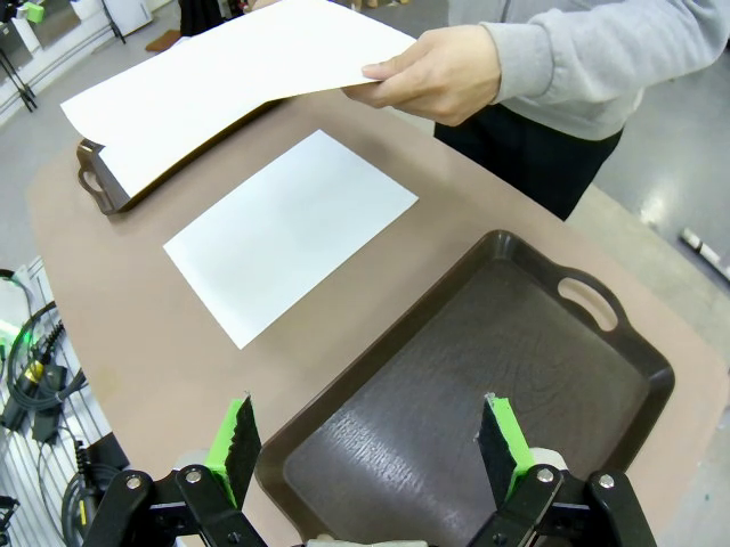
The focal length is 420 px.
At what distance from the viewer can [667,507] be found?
0.28 m

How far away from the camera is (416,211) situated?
46.8 cm

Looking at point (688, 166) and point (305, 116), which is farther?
point (688, 166)

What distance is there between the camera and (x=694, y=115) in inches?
58.16

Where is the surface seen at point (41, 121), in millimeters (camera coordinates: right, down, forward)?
(-2538, -1335, 2449)

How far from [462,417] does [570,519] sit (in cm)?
31.5

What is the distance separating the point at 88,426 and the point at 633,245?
1647 millimetres

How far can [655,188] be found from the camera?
136.0 centimetres

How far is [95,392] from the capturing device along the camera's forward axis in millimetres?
453

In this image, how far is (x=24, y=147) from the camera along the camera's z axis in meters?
2.31

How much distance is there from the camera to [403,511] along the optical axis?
0.35 meters

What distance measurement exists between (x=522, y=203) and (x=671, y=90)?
6.808 feet

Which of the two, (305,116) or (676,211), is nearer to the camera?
(305,116)

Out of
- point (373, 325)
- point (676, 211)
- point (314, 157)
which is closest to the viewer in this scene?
point (373, 325)

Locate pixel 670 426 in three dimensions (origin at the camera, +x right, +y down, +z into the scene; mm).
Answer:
(318, 142, 321)

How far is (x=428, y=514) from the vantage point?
0.35 meters

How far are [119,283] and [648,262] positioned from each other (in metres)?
1.55

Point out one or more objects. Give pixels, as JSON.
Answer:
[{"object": "held sheet", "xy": [229, 80]}]
